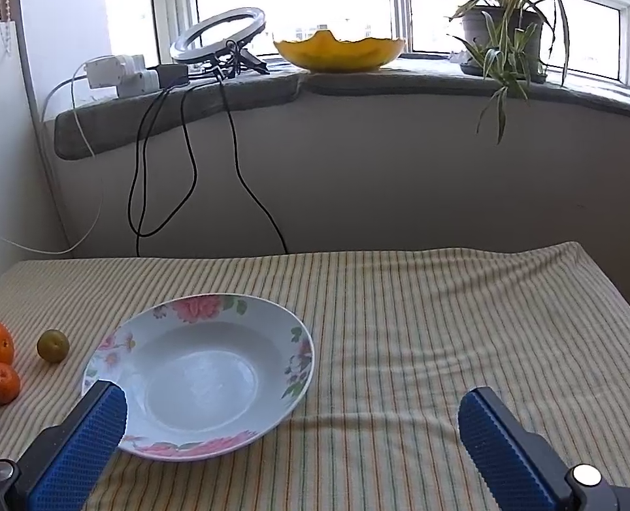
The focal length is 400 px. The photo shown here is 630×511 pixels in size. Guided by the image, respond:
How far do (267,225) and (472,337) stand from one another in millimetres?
365

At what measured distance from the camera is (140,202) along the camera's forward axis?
580 millimetres

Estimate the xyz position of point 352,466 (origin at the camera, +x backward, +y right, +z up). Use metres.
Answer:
(-0.228, 0.025, -0.132)

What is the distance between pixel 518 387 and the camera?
0.272 m

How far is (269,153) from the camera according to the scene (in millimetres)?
548

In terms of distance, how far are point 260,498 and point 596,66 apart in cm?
162.8

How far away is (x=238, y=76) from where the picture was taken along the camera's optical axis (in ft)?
2.053

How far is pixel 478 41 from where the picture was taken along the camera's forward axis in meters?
0.432

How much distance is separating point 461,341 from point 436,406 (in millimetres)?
77

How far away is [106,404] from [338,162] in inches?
19.67

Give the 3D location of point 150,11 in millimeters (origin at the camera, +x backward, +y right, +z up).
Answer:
(-1032, -506, 788)

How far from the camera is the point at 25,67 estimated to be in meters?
0.495

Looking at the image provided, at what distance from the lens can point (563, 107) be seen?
483 millimetres

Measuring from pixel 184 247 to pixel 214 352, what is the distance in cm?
34.0

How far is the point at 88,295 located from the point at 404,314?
34.9 centimetres

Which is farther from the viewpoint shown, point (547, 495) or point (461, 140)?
point (461, 140)

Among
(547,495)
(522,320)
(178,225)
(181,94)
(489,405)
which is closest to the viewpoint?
(547,495)

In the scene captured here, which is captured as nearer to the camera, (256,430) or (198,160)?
(256,430)

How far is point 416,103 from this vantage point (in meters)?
0.506

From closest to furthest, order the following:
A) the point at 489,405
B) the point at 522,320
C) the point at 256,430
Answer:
the point at 489,405 < the point at 256,430 < the point at 522,320

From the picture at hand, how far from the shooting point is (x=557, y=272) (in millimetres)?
389

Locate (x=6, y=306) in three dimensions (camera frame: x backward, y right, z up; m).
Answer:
(-0.402, -0.395, -0.061)

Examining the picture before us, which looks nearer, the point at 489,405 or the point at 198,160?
the point at 489,405
